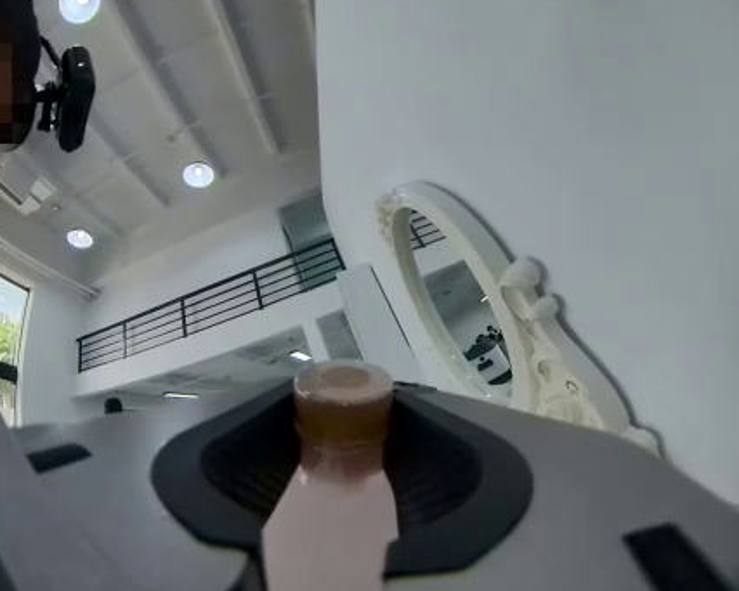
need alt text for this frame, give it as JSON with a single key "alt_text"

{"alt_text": "Tilted wrist-camera view of a high-ceilinged white room with a black-railed balcony and an ornate white-framed mirror, with a gripper in the foreground."}

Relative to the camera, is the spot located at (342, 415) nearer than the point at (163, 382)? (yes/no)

Yes.

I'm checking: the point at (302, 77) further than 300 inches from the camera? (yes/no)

No.

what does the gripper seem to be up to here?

It looks like it's being moved around or held near a white wall, with no clear task visible.

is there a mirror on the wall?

Yes, an oval one

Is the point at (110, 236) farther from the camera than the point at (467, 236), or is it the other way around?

point at (110, 236)

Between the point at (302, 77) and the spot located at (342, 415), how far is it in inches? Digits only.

214.5

